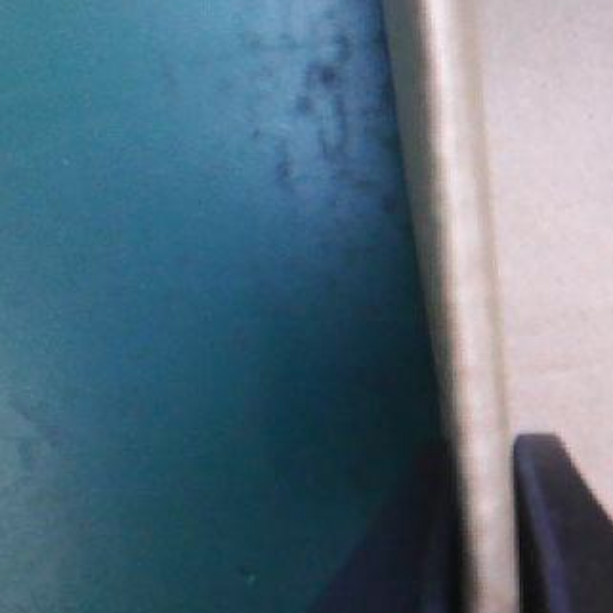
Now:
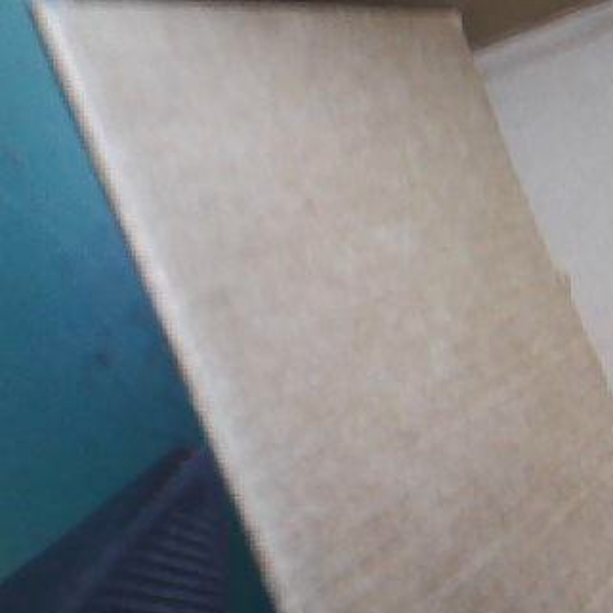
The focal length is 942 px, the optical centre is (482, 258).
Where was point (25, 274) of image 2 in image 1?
out of view
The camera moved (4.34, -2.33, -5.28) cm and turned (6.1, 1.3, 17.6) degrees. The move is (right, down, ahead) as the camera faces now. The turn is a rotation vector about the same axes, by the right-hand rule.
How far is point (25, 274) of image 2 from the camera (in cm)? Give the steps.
Match in image 1: out of view, so can't triangulate
Depth by eye ≈ 21.1 cm
